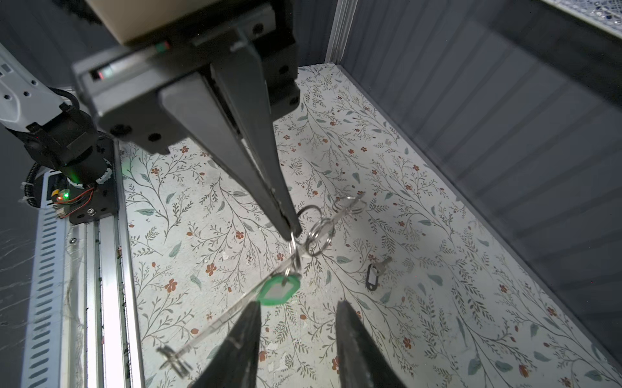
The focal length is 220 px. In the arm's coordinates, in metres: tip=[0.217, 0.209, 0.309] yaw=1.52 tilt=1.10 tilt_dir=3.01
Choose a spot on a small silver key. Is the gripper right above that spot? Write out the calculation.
Small silver key: at (379, 267)
Spot straight below the gripper: (267, 344)
Offset right in the picture: about 0.206 m
Offset up in the picture: about 0.116 m
Picture right, in the arm's axes = (cos(yaw), sin(yaw)) = (cos(1.52), sin(1.52)) = (0.051, 0.999)
Picture up, in the arm's axes = (-sin(yaw), cos(yaw)) = (-0.999, 0.051)
Move = offset right * picture right + offset up * picture up = 0.206 * (0.051, 0.999) + 0.116 * (-0.999, 0.051) = (-0.105, 0.212) m
Target = tip + move = (0.217, 0.209) + (-0.105, 0.212) = (0.112, 0.421) m
Distance to move = sqrt((-0.105)^2 + 0.212^2) = 0.237 m
Lined up (within 0.02 m)? 0.237 >= 0.02, so no
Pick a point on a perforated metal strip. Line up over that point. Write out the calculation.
Perforated metal strip: at (42, 352)
Spot straight below the gripper: (267, 344)
Offset right in the picture: about -0.303 m
Offset up in the picture: about -0.009 m
Picture right, in the arm's axes = (cos(yaw), sin(yaw)) = (cos(1.52), sin(1.52)) = (0.051, 0.999)
Picture up, in the arm's axes = (-sin(yaw), cos(yaw)) = (-0.999, 0.051)
Move = offset right * picture right + offset up * picture up = -0.303 * (0.051, 0.999) + (-0.009) * (-0.999, 0.051) = (-0.006, -0.303) m
Target = tip + move = (0.217, 0.209) + (-0.006, -0.303) = (0.211, -0.094) m
Distance to move = sqrt((-0.006)^2 + (-0.303)^2) = 0.303 m
Lined up before the move (within 0.02 m)? 0.303 >= 0.02, so no
